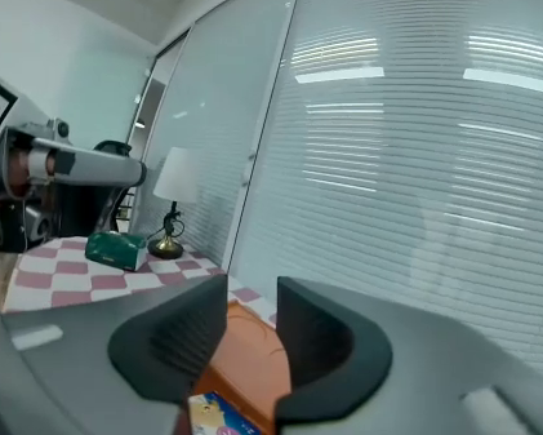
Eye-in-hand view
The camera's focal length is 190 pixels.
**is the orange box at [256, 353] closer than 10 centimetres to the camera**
No.

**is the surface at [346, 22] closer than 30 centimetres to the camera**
No.

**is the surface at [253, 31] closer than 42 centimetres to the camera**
No.

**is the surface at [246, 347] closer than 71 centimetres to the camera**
Yes.

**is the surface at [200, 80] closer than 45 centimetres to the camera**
No.

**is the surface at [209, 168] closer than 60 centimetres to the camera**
No.

